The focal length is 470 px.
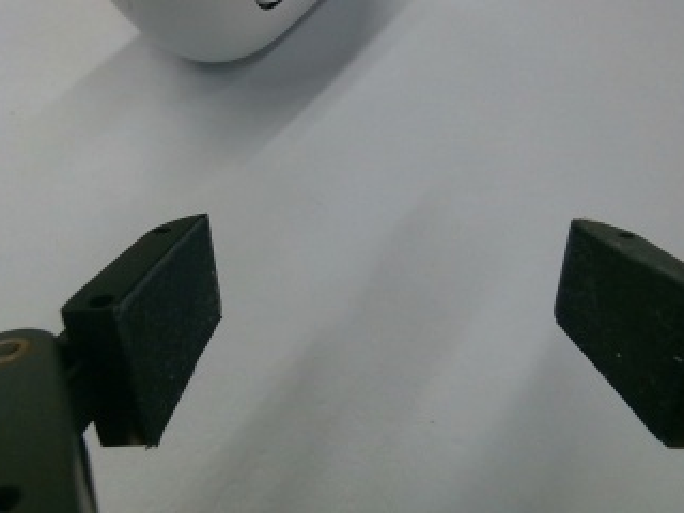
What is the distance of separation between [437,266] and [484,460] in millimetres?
67

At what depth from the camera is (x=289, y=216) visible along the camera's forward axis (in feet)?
0.593

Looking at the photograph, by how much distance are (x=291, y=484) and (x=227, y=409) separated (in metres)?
0.032

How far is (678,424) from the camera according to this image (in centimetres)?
7.5

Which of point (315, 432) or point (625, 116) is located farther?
point (625, 116)

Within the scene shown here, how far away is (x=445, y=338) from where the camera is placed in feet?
0.522

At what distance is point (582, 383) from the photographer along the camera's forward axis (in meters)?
0.151

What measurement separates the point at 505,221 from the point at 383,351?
69 mm

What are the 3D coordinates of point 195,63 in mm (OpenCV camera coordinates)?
(-67, -89, 214)

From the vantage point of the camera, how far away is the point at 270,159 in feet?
0.629

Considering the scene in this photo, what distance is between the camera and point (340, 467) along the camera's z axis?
14.5 cm

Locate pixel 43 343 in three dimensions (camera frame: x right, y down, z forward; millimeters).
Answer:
(-45, 13, 72)

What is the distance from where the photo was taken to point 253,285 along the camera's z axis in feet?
0.560

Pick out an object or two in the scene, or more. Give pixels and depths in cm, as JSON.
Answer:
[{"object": "dish", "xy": [214, 26], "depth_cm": 16.5}]

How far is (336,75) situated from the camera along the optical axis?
207 mm

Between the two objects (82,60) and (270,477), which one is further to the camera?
(82,60)

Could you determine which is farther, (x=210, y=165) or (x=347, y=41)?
(x=347, y=41)

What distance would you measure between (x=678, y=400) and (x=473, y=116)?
0.146 meters
